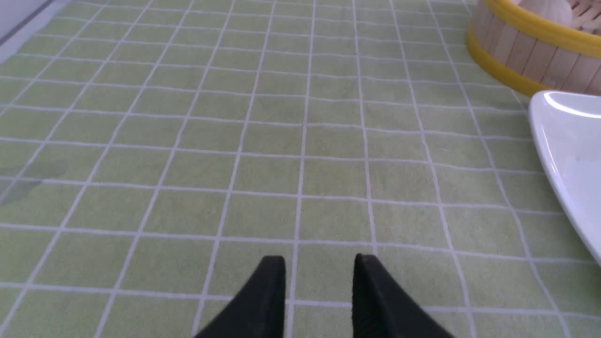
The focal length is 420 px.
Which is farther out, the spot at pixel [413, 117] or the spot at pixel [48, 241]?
The spot at pixel [413, 117]
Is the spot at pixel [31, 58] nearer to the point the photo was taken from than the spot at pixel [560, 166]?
Nope
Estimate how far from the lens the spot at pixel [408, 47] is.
About 471 mm
